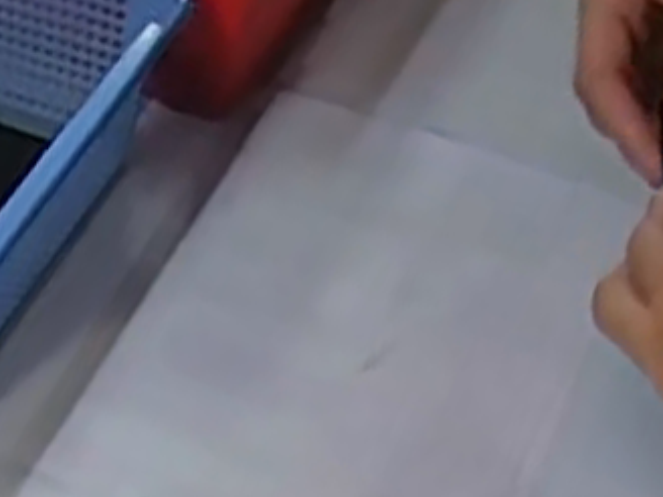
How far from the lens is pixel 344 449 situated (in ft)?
2.16

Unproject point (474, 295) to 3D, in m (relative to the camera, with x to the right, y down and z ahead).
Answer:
(0.067, 0.023, 0.728)

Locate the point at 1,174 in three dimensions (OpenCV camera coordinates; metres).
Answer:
(-0.173, -0.040, 0.762)

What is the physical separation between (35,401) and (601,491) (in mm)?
253

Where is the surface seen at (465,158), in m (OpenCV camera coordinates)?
(0.069, -0.047, 0.804)

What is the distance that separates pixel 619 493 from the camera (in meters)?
0.64

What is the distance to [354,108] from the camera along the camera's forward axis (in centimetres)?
83.8

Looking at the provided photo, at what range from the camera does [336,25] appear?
0.86 m

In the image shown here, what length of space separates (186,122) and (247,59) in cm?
4.9

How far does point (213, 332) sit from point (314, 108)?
0.17 m

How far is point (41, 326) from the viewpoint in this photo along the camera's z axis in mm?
687

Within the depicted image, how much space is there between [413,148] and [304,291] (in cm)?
12.2

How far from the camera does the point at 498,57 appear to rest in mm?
845

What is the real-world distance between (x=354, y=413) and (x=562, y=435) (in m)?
0.09

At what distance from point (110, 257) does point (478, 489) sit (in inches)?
8.62

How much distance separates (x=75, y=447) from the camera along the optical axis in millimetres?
643

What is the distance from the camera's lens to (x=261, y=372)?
2.295 ft

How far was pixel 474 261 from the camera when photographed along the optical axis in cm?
73.9
